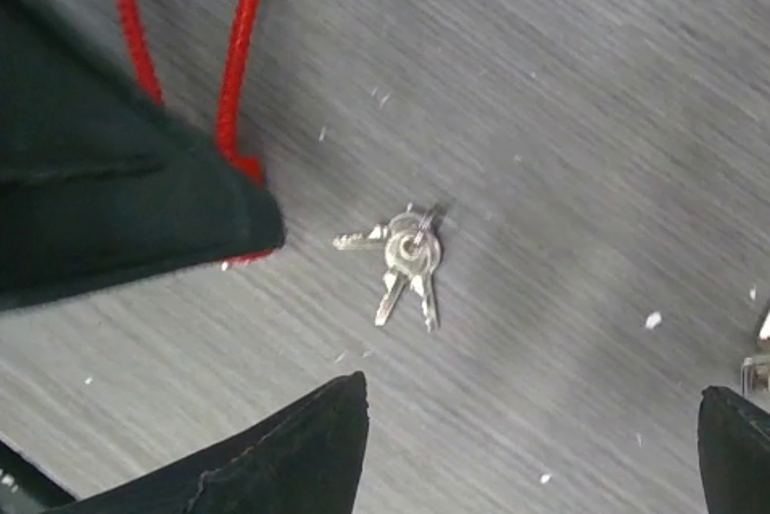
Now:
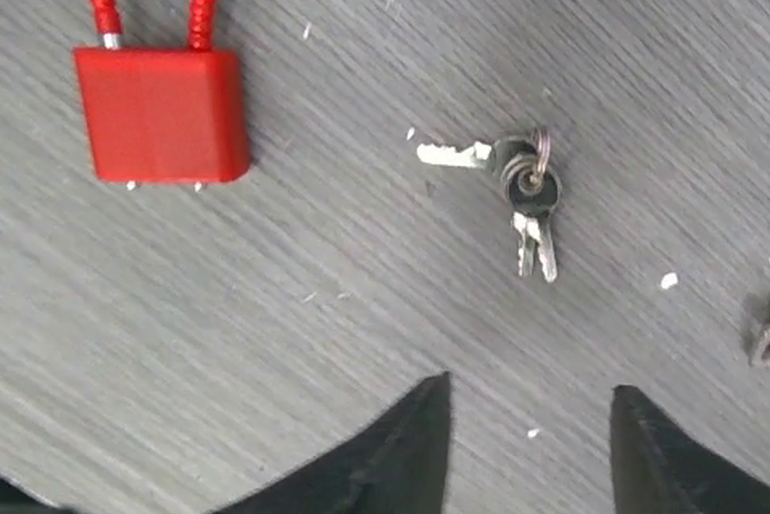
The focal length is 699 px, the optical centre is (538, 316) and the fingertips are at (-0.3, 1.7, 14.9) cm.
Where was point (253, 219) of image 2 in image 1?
[292, 293]
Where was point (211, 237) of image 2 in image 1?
[261, 311]
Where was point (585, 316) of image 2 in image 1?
[578, 360]
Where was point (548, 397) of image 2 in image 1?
[555, 441]
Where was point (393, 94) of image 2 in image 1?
[392, 176]
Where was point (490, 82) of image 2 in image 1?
[469, 157]
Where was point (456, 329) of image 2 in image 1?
[464, 379]
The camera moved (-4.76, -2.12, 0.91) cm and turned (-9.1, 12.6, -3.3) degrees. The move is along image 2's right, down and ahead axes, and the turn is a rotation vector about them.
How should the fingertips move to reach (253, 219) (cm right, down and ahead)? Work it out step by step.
Match in image 1: (292, 293)
Lens distortion: small
Corrected for the turn = (292, 293) rotated by (9.1, -12.6, 3.3) degrees = (99, 150)
Disparity in x = 99 - 253 = -154 px
Pixels from centre = 99 - 538 = -439 px
Depth = (focal length * move right - pixels from centre * move ahead) / disparity = (699 * (-4.76) - (-439) * 0.91) / (-154) = (-3327.24 - (-399.49)) / (-154) = -2927.75 / (-154) = 19.0 cm
Right of the camera = (x - centre x) * depth / focal length = (253 - 538) * 19.0 / 699 = -7.7 cm
Down from the camera = (y - centre y) * depth / focal length = (219 - 316) * 19.0 / 699 = -2.6 cm
Offset = (right, down, depth) - fingertips = (-7.7, -2.6, 19.0) - (-0.3, 1.7, 14.9) = (-7.4, -4.3, 4.1) cm
Is that point where the fingertips would close? no
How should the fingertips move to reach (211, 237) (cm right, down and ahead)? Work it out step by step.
Match in image 1: (261, 311)
Lens distortion: small
Corrected for the turn = (261, 311) rotated by (9.1, -12.6, 3.3) degrees = (60, 167)
Disparity in x = 60 - 211 = -151 px
Pixels from centre = 60 - 538 = -478 px
Depth = (focal length * move right - pixels from centre * move ahead) / disparity = (699 * (-4.76) - (-478) * 0.91) / (-151) = (-3327.24 - (-434.98)) / (-151) = -2892.26 / (-151) = 19.2 cm
Right of the camera = (x - centre x) * depth / focal length = (211 - 538) * 19.2 / 699 = -9.0 cm
Down from the camera = (y - centre y) * depth / focal length = (237 - 316) * 19.2 / 699 = -2.2 cm
Offset = (right, down, depth) - fingertips = (-9.0, -2.2, 19.2) - (-0.3, 1.7, 14.9) = (-8.7, -3.9, 4.3) cm
Is that point where the fingertips would close? no
